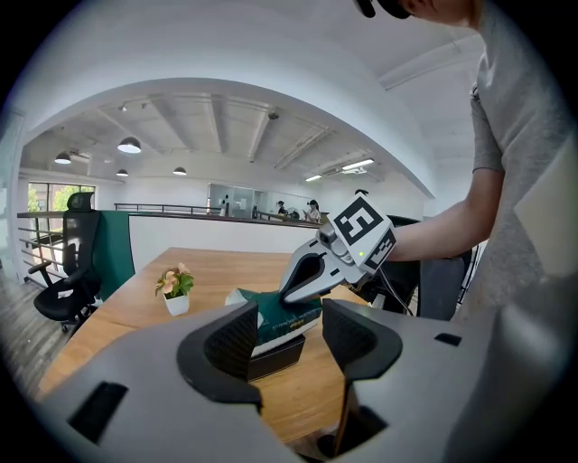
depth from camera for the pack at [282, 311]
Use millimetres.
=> 181mm
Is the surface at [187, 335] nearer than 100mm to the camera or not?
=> yes
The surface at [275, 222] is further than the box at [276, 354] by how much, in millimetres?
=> 888mm
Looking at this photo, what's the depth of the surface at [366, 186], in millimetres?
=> 4383mm
